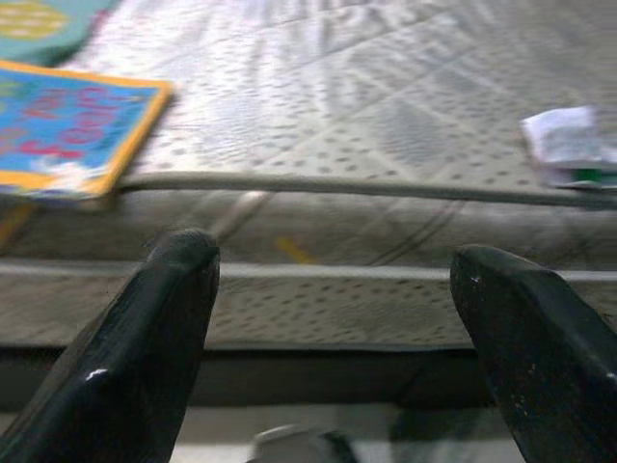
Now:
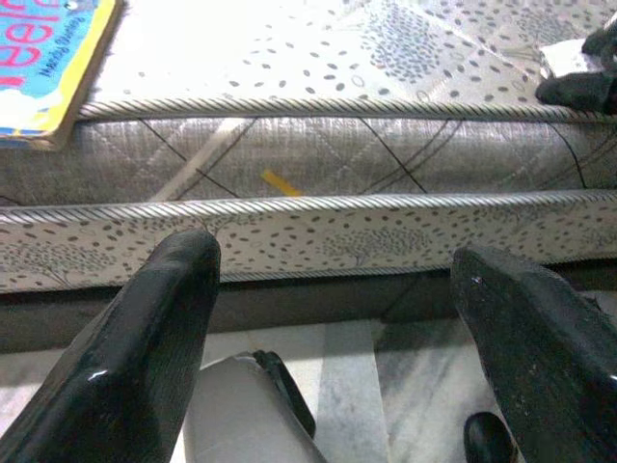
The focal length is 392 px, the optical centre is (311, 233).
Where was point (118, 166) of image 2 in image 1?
[149, 228]
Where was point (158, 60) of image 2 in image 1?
[195, 141]
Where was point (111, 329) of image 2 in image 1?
on the gripper
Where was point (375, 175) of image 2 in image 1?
[382, 247]
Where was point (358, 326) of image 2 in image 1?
[372, 410]
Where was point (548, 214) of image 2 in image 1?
hidden
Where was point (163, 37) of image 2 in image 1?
[201, 123]
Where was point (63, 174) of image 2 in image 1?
[101, 233]
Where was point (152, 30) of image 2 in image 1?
[193, 117]
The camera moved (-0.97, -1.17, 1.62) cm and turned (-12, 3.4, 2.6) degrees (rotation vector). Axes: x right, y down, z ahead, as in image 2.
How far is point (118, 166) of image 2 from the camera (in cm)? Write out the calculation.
Match in image 1: (149, 228)
Lens distortion: small
Corrected for the turn = (149, 228) rotated by (12, -3.4, -2.6) degrees = (115, 152)
Disparity in y = 152 - 166 = -14 px
Pixels from centre = 152 - 233 = -81 px
Depth = (focal length · move down - pixels from centre · move ahead) / disparity = (392 · (-1.17) - (-81) · 1.62) / (-14) = (-458.64 - (-131.22)) / (-14) = -327.42 / (-14) = 23.4 cm
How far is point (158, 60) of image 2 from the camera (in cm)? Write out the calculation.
Match in image 1: (195, 141)
Lens distortion: small
Corrected for the turn = (195, 141) rotated by (12, -3.4, -2.6) degrees = (153, 52)
Disparity in y = 52 - 60 = -8 px, too small to triangulate
Depth by eye ≈ 25.2 cm
